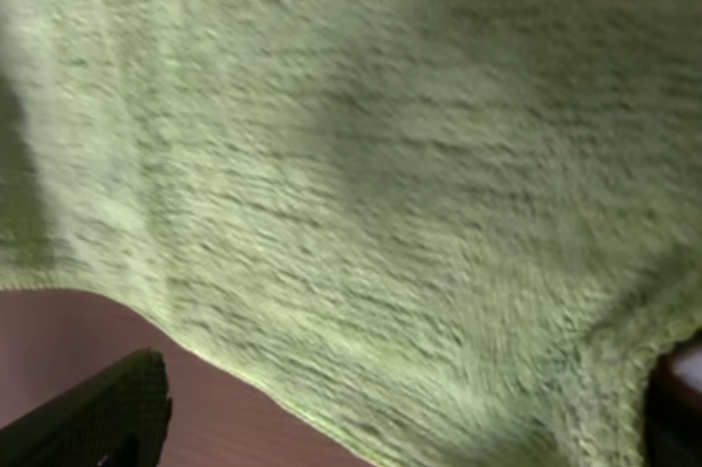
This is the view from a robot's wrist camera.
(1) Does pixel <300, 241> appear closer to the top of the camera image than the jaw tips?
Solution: yes
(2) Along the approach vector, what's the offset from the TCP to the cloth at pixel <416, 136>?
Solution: 24 mm
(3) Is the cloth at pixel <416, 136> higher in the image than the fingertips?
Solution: yes
